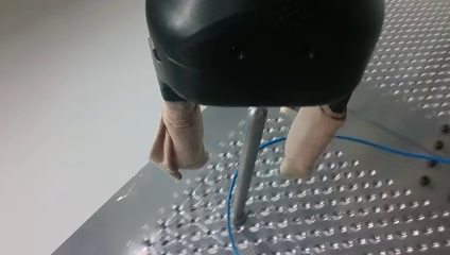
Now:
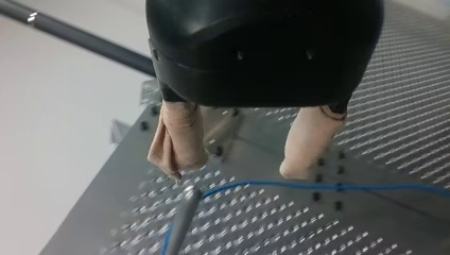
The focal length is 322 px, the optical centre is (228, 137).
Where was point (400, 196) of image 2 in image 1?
out of view
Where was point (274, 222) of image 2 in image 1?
[348, 187]
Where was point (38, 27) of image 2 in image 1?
out of view
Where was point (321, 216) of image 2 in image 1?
[409, 193]
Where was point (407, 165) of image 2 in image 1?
out of view
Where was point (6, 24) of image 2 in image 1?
out of view
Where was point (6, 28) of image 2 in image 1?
out of view
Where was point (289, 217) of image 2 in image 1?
[368, 186]
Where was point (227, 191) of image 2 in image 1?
hidden
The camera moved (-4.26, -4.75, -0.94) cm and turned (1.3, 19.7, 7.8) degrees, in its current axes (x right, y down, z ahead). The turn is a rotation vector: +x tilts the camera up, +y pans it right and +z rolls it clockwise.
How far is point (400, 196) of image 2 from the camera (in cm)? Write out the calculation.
Same point in image 1: out of view, so can't triangulate
Estimated depth ≈ 46.3 cm
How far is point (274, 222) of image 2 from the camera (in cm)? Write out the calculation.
Same point in image 1: (348, 187)
Lens distortion: small
Corrected for the turn = (348, 187) rotated by (-1.3, -19.7, -7.8) degrees = (238, 183)
Parallax in y = 183 − 222 = -39 px
Pixels from centre = 183 − 137 = 46 px
Depth = (focal length × move down − pixels from centre × move ahead) ÷ parallax = (322 × (-4.75) − 46 × (-0.94)) ÷ (-39) = (-1529.5 − (-43.24)) ÷ (-39) = -1486.26 ÷ (-39) = 38.1 cm
